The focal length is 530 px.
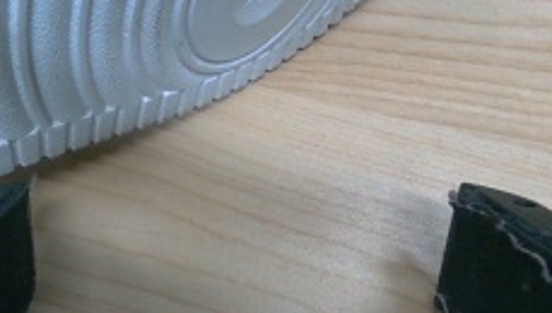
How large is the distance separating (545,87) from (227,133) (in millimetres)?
78

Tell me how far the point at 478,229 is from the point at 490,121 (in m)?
0.06

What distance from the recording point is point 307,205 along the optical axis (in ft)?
0.37

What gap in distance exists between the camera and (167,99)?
106 millimetres

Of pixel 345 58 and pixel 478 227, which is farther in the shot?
pixel 345 58

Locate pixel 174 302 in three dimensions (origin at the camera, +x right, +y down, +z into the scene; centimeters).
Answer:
(-2.0, 2.8, 9.8)

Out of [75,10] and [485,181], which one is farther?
[485,181]

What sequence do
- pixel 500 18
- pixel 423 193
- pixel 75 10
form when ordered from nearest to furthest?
pixel 75 10 < pixel 423 193 < pixel 500 18

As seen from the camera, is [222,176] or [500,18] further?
[500,18]

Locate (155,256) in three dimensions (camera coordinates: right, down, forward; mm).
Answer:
(-24, 20, 102)

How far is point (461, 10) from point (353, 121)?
0.161 ft

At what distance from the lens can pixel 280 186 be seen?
4.54 inches

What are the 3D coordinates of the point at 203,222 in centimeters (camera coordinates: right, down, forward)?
(-1.5, 1.4, 10.8)

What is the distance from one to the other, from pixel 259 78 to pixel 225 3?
0.04 metres

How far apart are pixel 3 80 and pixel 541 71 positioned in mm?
126

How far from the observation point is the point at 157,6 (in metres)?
0.08

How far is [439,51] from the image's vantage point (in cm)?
14.2

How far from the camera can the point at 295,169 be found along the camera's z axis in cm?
11.8

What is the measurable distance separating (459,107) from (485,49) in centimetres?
2.1

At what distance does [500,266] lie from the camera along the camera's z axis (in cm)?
8.1

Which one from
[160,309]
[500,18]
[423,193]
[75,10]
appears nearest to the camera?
[75,10]

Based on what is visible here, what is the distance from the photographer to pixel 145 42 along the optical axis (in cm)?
8.8

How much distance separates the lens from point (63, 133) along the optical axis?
9.0cm
